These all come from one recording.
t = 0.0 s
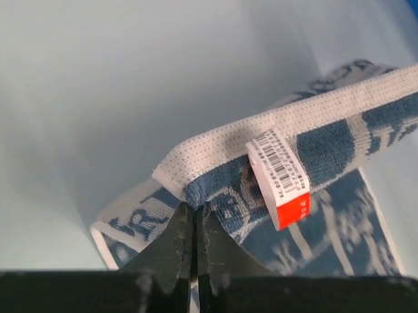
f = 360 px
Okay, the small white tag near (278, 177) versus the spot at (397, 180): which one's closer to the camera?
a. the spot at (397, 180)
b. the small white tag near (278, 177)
b
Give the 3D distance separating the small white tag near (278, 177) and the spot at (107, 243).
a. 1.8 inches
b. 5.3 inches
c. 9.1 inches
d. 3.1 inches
b
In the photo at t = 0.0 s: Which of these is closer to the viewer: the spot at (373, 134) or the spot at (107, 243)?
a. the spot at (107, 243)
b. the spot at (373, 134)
b
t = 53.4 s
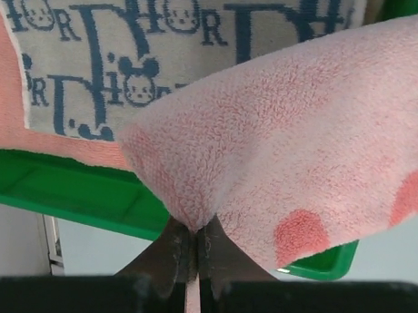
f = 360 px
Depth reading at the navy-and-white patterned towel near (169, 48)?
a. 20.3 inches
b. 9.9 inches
b
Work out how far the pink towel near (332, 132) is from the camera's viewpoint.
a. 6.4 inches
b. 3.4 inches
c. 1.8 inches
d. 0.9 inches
a
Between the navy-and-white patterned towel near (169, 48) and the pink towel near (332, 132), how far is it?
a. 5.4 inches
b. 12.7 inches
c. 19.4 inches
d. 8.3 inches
a
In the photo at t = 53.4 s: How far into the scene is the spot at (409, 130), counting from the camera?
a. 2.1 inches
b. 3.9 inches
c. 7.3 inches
c
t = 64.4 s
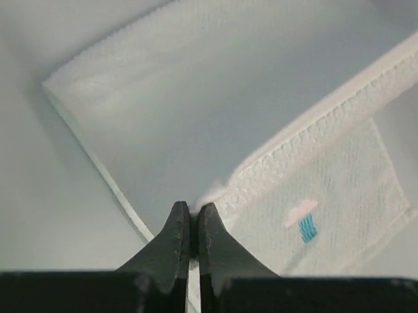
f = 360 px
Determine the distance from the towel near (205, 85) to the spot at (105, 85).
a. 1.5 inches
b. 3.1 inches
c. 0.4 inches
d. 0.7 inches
b
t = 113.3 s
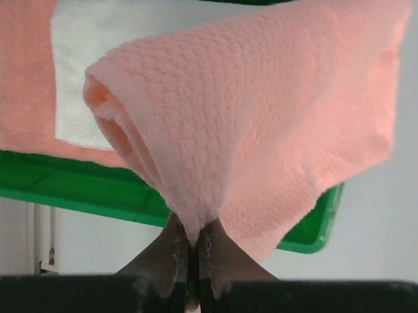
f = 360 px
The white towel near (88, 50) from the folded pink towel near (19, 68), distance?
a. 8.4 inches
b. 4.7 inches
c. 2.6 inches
b
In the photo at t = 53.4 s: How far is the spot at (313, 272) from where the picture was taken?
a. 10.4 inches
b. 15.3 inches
a
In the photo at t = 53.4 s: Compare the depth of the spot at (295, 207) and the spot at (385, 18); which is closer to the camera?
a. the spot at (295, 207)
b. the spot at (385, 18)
a
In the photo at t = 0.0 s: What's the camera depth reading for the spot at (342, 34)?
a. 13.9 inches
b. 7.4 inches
a
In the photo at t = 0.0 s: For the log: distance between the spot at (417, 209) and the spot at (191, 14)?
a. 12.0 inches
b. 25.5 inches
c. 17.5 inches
a
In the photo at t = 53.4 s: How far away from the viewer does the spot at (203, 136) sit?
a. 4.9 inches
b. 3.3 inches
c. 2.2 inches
a
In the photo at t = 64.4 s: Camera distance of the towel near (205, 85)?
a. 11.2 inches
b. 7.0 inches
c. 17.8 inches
a
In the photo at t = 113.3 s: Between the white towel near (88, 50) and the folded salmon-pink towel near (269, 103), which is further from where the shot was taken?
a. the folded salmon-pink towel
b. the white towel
b
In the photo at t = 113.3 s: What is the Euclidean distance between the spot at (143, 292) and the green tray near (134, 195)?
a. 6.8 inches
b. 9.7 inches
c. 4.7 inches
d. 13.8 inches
d
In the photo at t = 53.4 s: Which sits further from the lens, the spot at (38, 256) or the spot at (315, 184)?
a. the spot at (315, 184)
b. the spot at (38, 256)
b
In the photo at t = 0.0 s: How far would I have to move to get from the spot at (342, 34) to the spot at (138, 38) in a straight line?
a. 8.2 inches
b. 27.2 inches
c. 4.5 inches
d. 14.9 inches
a
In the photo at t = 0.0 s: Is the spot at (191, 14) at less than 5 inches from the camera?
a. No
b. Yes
a
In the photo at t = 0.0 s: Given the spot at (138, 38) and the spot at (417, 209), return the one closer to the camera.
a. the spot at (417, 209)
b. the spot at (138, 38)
b
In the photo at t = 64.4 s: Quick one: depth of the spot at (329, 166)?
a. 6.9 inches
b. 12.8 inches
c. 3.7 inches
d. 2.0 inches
b
